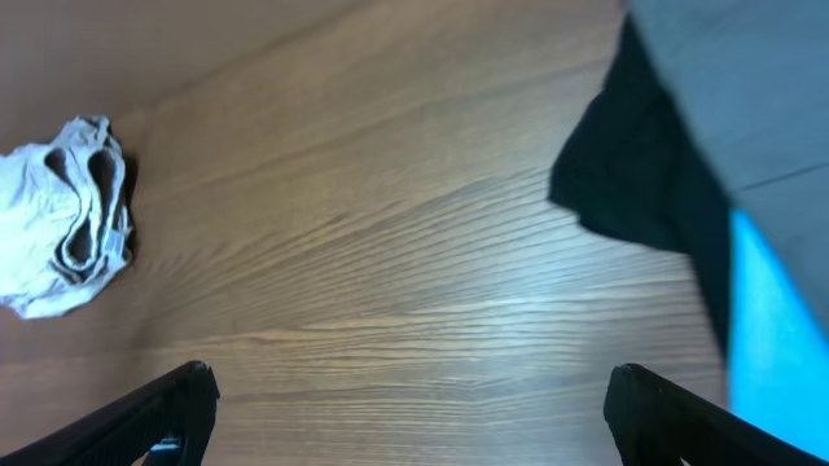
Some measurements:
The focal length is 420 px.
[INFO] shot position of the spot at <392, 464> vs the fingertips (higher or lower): lower
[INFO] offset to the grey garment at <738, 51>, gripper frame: 9.9 inches right, 2.5 inches up, 11.0 inches forward
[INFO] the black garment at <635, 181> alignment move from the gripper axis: 7.4 inches right, 1.5 inches down
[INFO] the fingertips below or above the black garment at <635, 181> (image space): below
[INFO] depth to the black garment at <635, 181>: 13.9 inches
